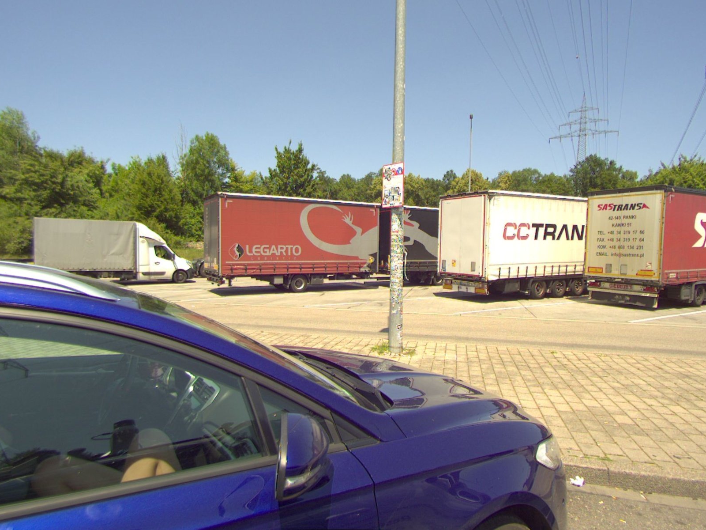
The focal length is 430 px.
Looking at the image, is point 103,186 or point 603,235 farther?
point 103,186

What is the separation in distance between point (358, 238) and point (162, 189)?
23.7 meters

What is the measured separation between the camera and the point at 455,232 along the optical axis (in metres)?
17.1

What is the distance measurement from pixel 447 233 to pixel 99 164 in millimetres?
42229

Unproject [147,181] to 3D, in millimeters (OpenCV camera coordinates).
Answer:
(-17525, -6822, 36404)

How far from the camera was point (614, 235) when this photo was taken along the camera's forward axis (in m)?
15.8

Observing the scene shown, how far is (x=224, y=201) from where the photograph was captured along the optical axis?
17.1 meters

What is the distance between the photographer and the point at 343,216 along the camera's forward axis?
20.2m

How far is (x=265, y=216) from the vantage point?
1814 centimetres

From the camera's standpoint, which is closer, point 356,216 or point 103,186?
point 356,216

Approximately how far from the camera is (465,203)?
54.6 ft

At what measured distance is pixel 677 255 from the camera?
599 inches

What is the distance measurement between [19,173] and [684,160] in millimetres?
58089

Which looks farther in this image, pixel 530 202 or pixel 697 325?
pixel 530 202

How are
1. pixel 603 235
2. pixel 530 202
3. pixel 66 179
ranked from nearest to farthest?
pixel 603 235 < pixel 530 202 < pixel 66 179

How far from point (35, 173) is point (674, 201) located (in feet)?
140

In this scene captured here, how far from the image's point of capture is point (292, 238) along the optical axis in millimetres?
18848

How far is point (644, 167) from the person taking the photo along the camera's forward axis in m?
39.7

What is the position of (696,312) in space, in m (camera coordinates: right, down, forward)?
(10.79, 1.42, 13.99)

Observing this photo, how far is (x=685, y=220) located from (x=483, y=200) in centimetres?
688

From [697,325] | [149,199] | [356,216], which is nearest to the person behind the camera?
[697,325]

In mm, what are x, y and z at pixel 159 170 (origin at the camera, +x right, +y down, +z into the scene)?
(-16615, -7779, 36887)

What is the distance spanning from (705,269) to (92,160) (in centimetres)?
5145
